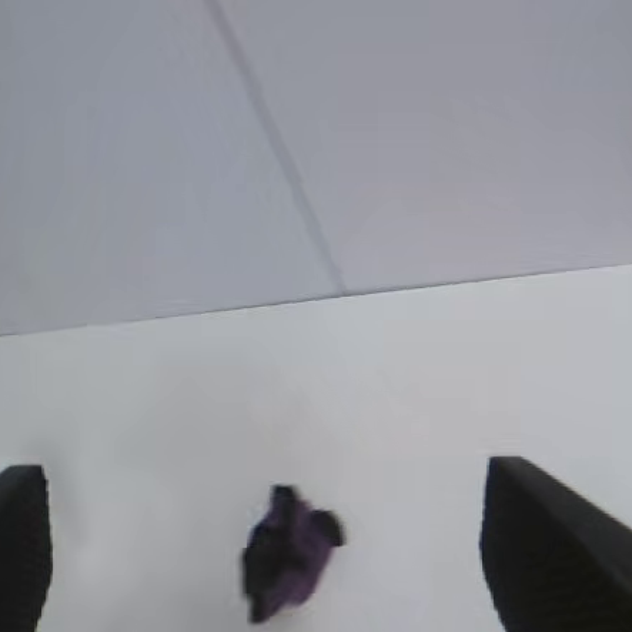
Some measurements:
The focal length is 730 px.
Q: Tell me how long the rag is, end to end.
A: about 10.6 centimeters
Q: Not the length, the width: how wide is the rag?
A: about 7.0 centimeters
